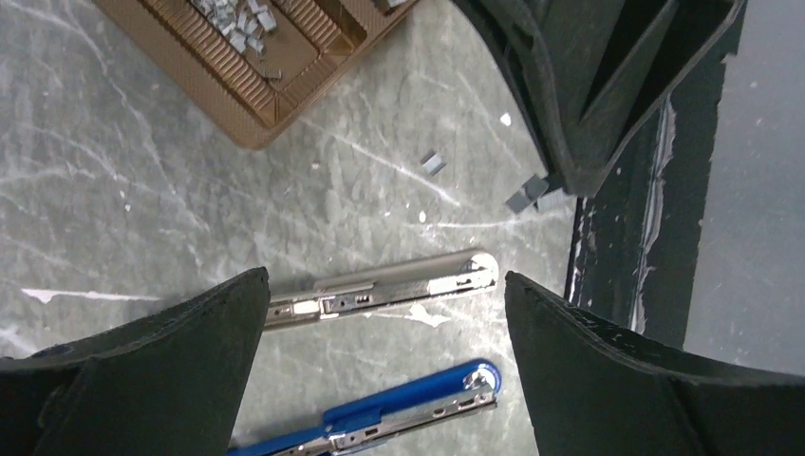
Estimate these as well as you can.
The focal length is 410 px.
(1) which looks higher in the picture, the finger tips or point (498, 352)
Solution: The finger tips.
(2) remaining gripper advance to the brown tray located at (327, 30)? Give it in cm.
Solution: Approx. 23.0 centimetres.
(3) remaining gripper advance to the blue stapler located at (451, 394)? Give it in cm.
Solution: Approx. 2.9 centimetres.
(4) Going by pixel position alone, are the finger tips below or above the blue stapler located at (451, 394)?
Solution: Above.
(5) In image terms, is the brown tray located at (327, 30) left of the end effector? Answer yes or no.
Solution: Yes
